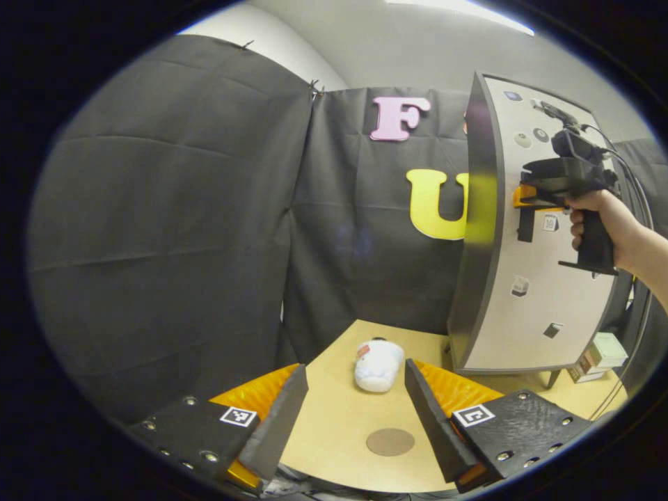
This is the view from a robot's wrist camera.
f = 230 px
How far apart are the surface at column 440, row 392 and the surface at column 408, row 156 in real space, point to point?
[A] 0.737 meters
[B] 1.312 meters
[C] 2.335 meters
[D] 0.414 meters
[A] 0.737 meters
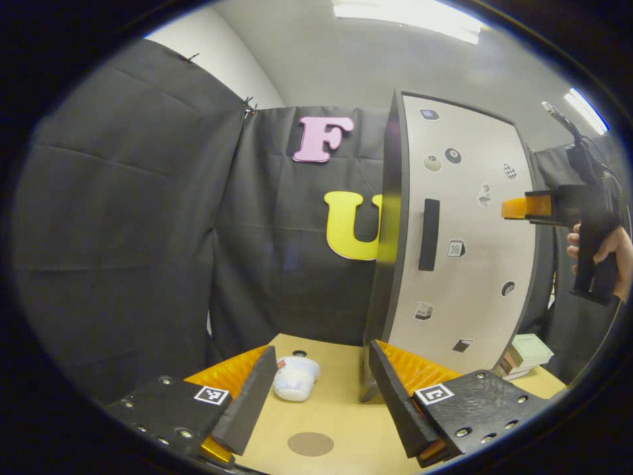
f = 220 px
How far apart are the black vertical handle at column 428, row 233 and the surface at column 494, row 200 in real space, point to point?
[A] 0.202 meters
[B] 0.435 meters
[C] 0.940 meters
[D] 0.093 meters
[A] 0.202 meters
